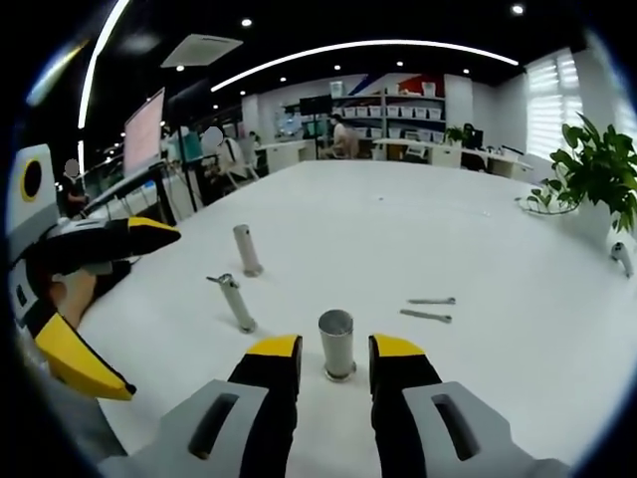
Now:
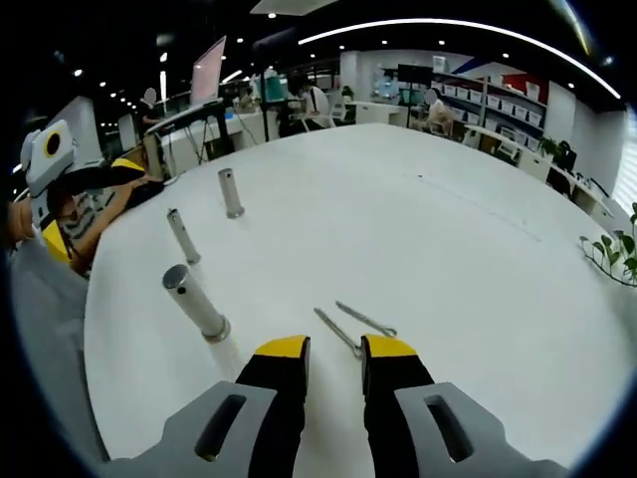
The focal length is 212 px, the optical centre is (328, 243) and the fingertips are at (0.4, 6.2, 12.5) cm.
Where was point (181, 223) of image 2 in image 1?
[234, 288]
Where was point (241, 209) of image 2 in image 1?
[259, 266]
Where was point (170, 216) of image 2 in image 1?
[225, 281]
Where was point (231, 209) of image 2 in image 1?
[250, 267]
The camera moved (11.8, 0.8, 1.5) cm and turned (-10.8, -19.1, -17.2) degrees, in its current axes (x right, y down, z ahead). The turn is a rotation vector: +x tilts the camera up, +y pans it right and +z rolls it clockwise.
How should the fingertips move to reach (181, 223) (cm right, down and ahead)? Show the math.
In image 1: (234, 288)
Lens distortion: too large to triangulate
Estimated depth ≈ 16.7 cm
Right of the camera ≈ -14.1 cm
Down from the camera ≈ -1.9 cm
From the fingertips = (right, down, depth) - fingertips = (-14.1, -1.9, 16.7) - (0.4, 6.2, 12.5) = (-14.5, -8.1, 4.2) cm
If I closed now, would that point be between the fingertips? no
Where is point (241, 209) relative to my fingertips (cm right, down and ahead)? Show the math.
In image 1: (259, 266)
Lens distortion: small
With the camera's turn undone = (259, 266) rotated by (10.8, 19.1, 17.2) degrees = (333, 216)
Disparity in x = 333 - 241 = 92 px
Pixels from centre = 333 - 328 = 5 px
Depth = (focal length × move right - pixels from centre × move ahead) / disparity = (212 × 11.8 - 5 × 1.5) / 92 = (2501.6 - 7.5) / 92 = 2494.1 / 92 = 27.1 cm
Right of the camera ≈ -12.0 cm
Down from the camera ≈ -4.7 cm
From the fingertips = (right, down, depth) - fingertips = (-12.0, -4.7, 27.1) - (0.4, 6.2, 12.5) = (-12.4, -10.9, 14.6) cm
If I closed now, would that point be between the fingertips? no
